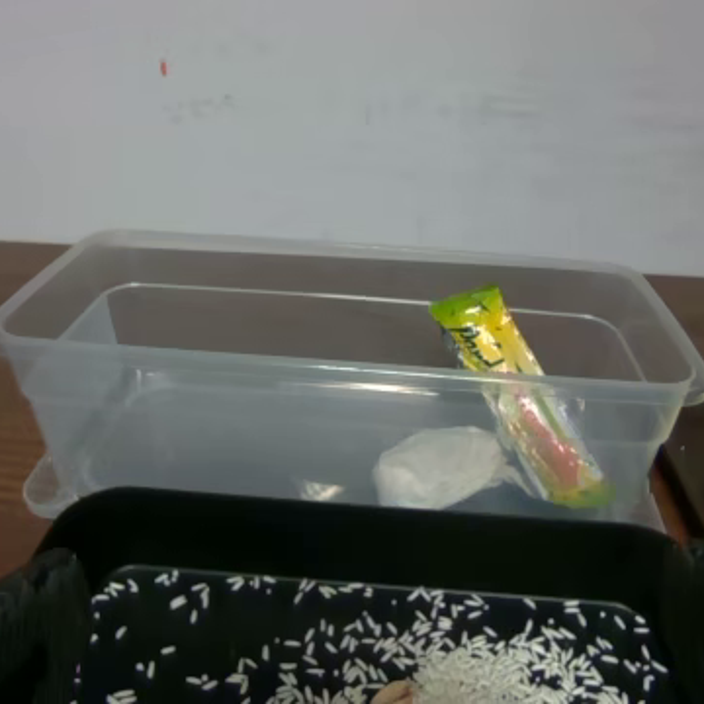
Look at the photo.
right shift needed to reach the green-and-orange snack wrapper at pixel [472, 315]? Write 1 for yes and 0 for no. 1
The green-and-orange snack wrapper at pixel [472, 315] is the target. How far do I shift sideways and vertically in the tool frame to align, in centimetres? 5.5 centimetres to the right and 6.1 centimetres down
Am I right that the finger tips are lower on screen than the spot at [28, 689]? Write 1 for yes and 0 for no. 0
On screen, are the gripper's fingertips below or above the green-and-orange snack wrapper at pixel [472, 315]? below
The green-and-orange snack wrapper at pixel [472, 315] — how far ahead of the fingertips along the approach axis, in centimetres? 24.7 centimetres
